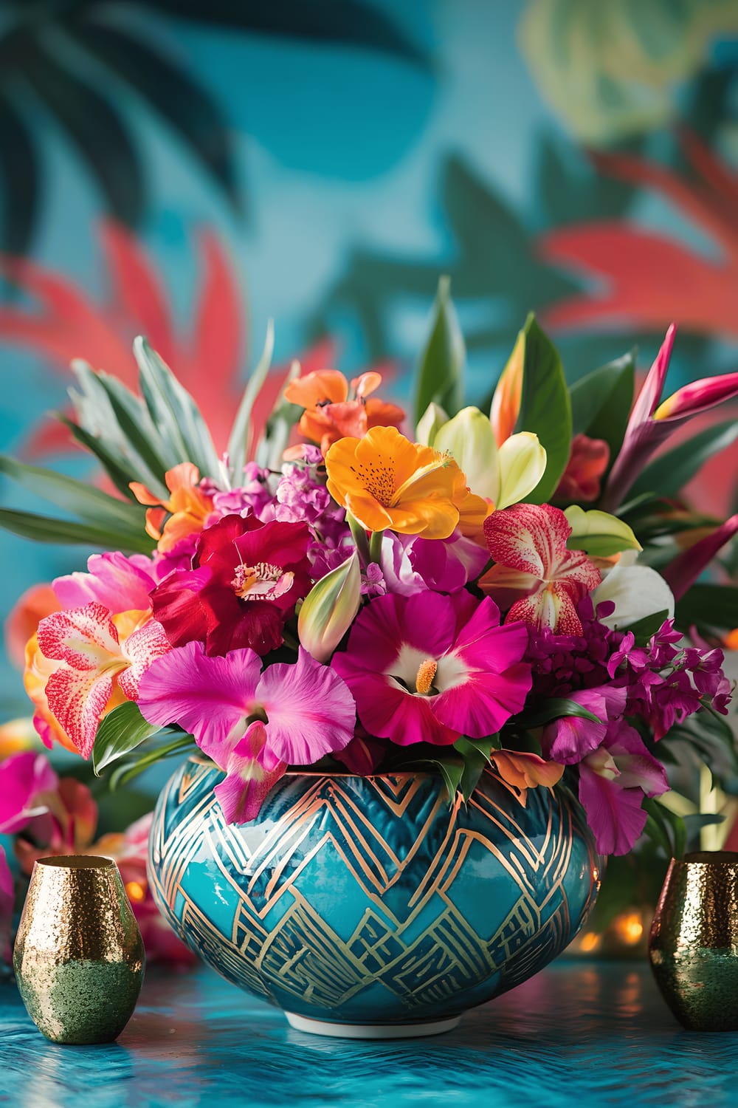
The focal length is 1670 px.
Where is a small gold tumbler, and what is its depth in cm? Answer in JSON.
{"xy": [77, 950], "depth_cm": 89.3}
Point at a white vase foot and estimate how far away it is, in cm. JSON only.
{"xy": [370, 1027], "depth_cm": 92.8}
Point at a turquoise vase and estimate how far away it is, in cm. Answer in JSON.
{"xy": [372, 894], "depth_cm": 86.5}
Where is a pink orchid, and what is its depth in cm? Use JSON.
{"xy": [249, 715], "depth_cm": 86.2}
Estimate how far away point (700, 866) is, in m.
0.955
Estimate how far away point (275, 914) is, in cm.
87.5
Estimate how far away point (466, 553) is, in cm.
89.5
